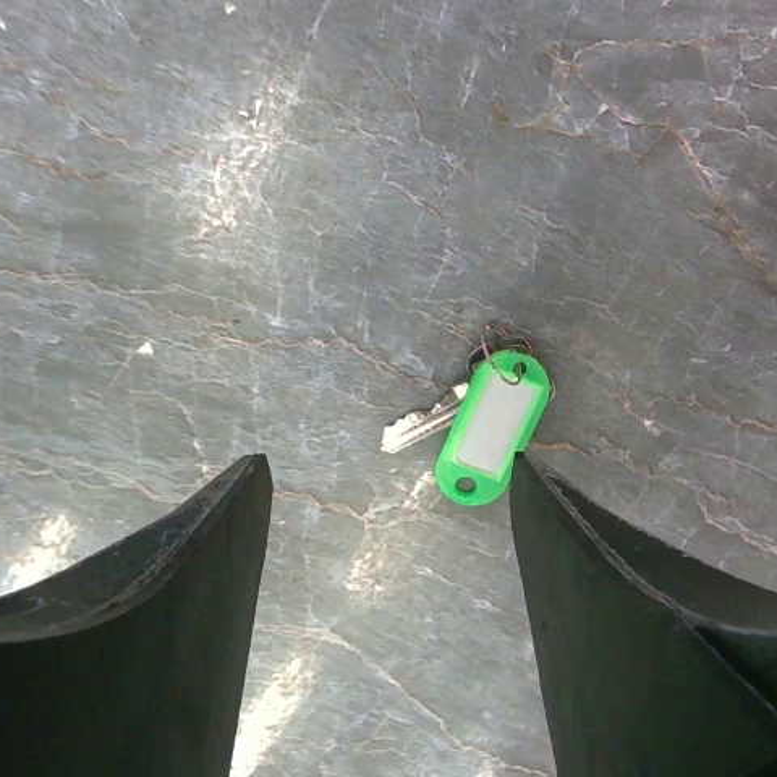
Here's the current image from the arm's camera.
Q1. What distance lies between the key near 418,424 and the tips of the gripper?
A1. 5.6 centimetres.

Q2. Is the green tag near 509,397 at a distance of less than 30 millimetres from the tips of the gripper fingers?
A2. No.

